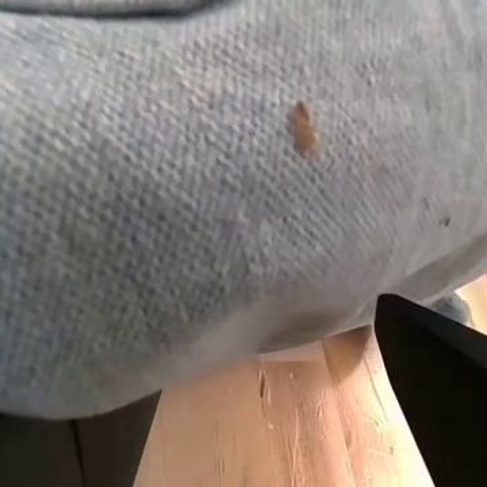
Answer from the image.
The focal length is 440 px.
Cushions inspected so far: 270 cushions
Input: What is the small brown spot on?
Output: The brown spot is on the woven fabric.
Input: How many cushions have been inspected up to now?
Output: So far, 270 cushions have been inspected.
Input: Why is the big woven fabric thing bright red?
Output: It isn't bright red; the woven fabric is a greyish blue.
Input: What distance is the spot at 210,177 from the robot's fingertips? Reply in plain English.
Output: Roughly 0.063 m.
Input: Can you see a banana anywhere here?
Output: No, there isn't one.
